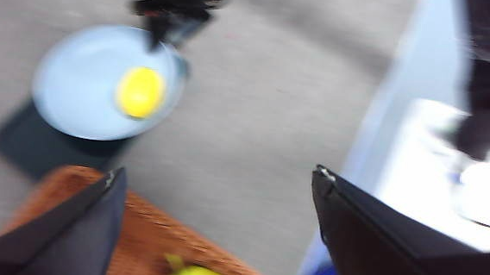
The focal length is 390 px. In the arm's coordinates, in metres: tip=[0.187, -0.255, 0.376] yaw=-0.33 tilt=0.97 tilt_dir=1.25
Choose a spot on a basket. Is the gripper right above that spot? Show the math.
Basket: at (154, 256)
Spot straight below the gripper: below the picture
Offset right in the picture ≈ -0.086 m
Offset up in the picture ≈ 0.063 m
Picture right, in the arm's axes = (cos(yaw), sin(yaw)) = (cos(-0.33), sin(-0.33)) = (0.946, -0.324)
Picture up, in the arm's axes = (-sin(yaw), cos(yaw)) = (0.324, 0.946)
Move = offset right * picture right + offset up * picture up = -0.086 * (0.946, -0.324) + 0.063 * (0.324, 0.946) = (-0.061, 0.087) m
Target = tip + move = (0.187, -0.255) + (-0.061, 0.087) = (0.126, -0.168) m
Distance to move = sqrt((-0.061)^2 + 0.087^2) = 0.106 m
Lined up (within 0.02 m)? 0.106 >= 0.02, so no
